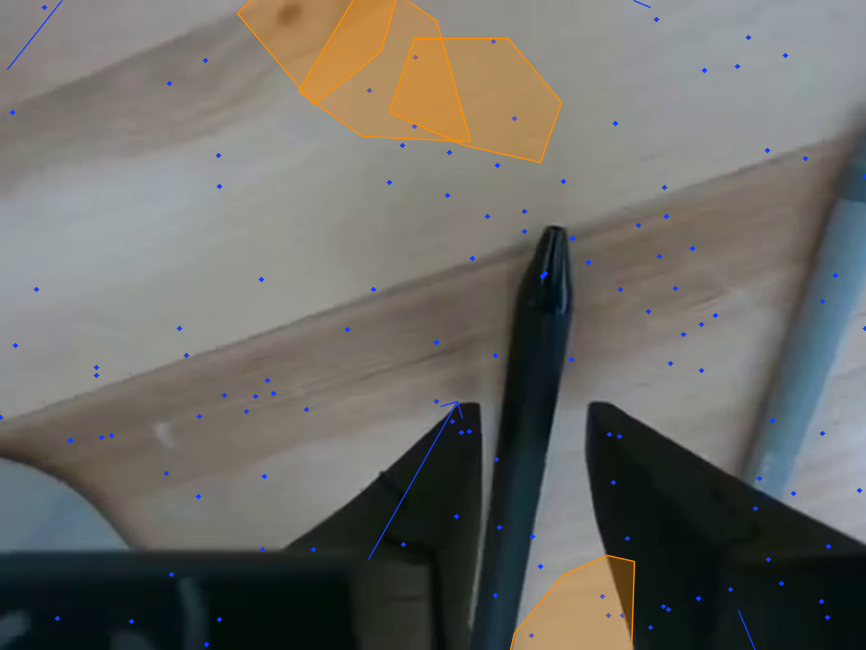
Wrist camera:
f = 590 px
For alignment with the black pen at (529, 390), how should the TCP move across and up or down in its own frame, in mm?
Roughly 1 mm to the left and 7 mm up.
